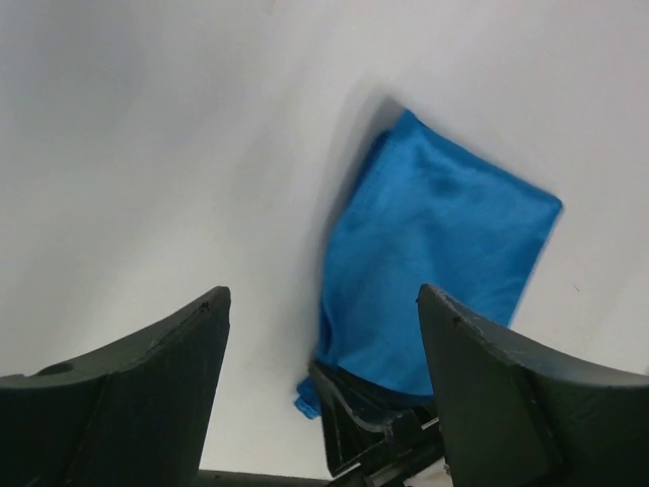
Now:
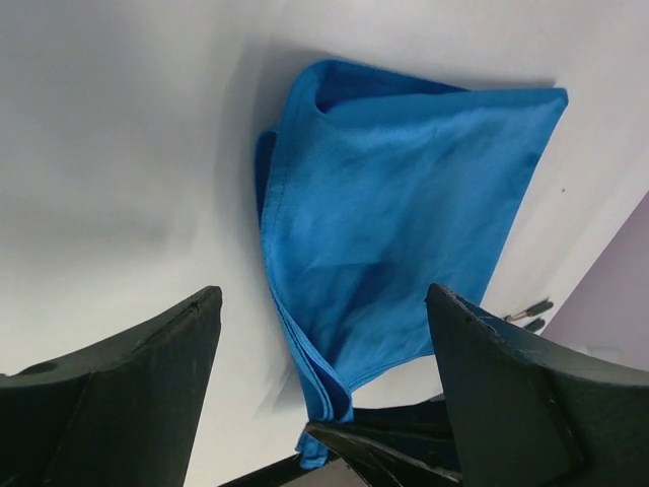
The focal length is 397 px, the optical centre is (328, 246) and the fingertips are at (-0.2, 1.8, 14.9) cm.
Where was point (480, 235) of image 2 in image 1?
[493, 300]
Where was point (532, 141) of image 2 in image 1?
[538, 230]
